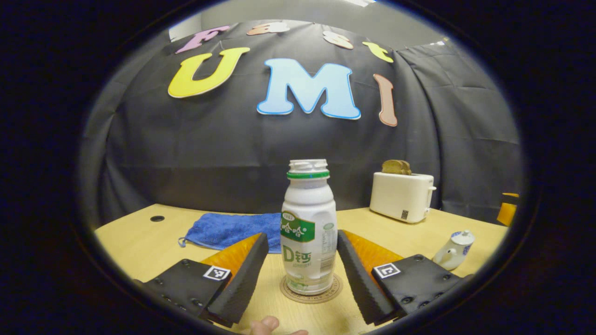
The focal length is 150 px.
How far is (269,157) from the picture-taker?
0.439 m

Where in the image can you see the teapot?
(453, 251)

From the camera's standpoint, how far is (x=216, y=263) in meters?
0.073

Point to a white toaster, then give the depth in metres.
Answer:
[402,203], 0.381 metres

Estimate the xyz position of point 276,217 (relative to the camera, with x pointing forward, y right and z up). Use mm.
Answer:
(382, -67, -145)

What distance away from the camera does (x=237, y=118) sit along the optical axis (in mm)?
412

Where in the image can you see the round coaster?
[311,293]

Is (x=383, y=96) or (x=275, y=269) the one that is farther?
(x=383, y=96)

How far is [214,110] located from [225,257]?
0.487 metres

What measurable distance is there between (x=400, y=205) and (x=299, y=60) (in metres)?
0.681

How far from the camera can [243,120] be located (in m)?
0.416

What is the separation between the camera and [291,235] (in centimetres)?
10.8

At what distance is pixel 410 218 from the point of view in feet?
1.137

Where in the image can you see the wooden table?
(139, 237)

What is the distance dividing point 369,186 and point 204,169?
1.936ft

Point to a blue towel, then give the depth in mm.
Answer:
(232, 230), 284 mm

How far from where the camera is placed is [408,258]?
0.061 m

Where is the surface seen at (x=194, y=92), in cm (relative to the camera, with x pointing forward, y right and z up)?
(36.6, -38.4, 31.9)

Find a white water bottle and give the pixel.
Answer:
[308,232]

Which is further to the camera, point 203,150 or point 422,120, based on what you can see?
point 422,120

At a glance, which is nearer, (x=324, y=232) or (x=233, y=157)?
(x=324, y=232)

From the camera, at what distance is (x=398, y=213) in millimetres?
391

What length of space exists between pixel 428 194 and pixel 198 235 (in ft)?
2.086
